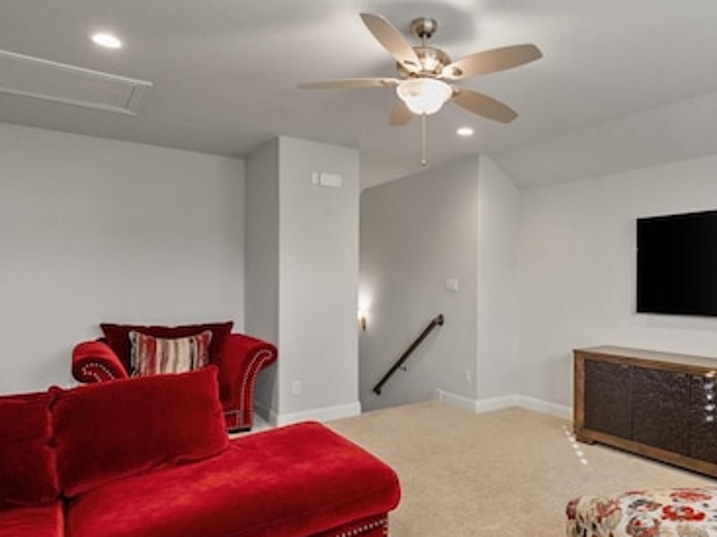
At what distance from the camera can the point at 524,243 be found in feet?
15.6

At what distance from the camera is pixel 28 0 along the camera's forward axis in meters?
2.48

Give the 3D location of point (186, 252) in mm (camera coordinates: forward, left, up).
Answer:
(4971, 1531, 128)

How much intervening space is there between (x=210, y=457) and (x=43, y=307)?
2.92 m

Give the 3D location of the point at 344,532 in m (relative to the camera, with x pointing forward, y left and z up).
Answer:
(2.05, 0.04, -1.10)

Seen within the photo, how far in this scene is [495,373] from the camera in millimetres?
4666

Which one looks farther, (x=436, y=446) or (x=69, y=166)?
(x=69, y=166)

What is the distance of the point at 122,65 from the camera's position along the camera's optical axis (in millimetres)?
3117

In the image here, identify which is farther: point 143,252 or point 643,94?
point 143,252

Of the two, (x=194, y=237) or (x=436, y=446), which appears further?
(x=194, y=237)

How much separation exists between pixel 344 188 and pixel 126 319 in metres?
2.24

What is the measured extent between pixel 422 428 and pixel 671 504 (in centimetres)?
257

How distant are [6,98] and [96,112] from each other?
0.49 meters

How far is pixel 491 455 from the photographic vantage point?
336cm

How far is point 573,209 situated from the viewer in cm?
427

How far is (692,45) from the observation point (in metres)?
2.29

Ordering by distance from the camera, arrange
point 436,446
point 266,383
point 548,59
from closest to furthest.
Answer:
point 548,59
point 436,446
point 266,383

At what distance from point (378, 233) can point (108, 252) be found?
2.83 m

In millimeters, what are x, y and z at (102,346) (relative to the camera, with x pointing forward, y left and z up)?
(3868, 1758, -571)

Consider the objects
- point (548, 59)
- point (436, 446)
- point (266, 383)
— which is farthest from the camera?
point (266, 383)

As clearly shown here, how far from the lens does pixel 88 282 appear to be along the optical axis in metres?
4.64

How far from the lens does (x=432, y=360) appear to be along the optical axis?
518cm

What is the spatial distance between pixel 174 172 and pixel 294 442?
334 cm
